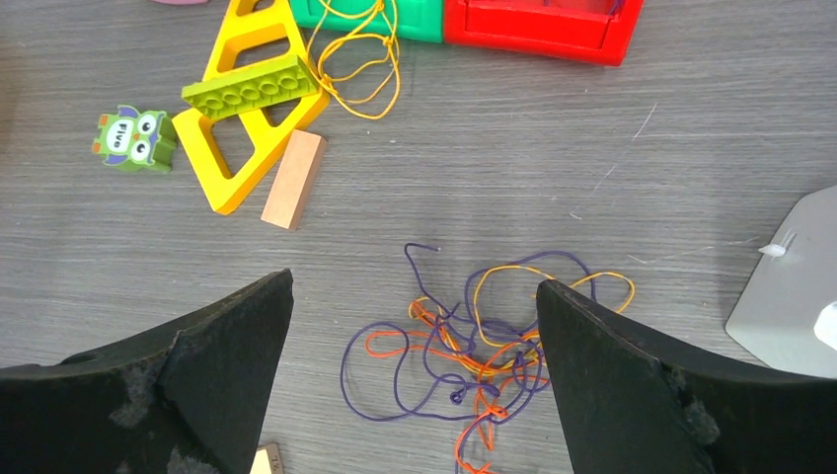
Is the target, the owl block at <134, 143>, left or right of where the fingers are?
Left for the owl block at <134, 143>.
Distance between end-effector fingertips and the green brick at <263, 84>?
roughly 0.233 m
Robot self-check: advance 0.5 m in gripper direction; still short of the owl block at <134, 143>?
Nope
